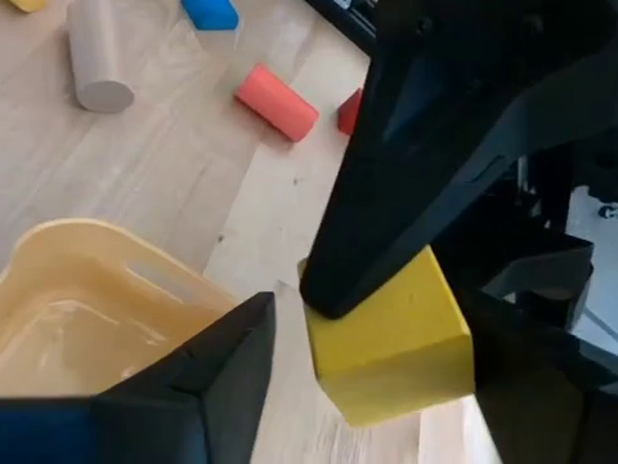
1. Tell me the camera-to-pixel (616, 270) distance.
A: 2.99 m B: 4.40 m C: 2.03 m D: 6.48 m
A
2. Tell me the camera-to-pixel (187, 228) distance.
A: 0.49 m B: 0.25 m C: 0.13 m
B
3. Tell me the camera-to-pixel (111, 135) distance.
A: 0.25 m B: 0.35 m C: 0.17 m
A
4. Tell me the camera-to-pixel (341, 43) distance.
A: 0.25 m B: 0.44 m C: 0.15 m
B
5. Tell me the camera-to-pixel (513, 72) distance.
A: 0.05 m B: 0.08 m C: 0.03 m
B
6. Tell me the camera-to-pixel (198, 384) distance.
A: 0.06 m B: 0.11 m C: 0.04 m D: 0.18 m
A
